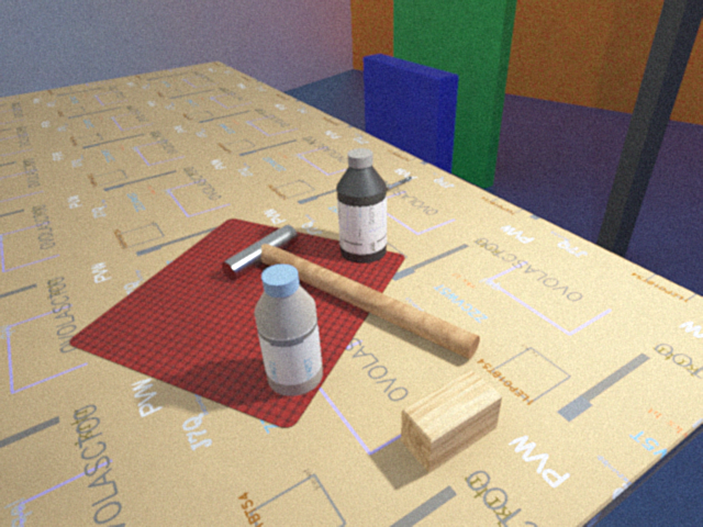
distance camera to the hammer at pixel x=350, y=292 - 55.1 cm.
farthest of the block at pixel x=449, y=419 and the spot at x=378, y=254 - The spot at x=378, y=254.
distance camera to the spot at x=300, y=380 - 45.0 cm.
the bottle at pixel x=361, y=210–the hammer at pixel x=350, y=292 distance - 10.5 cm.
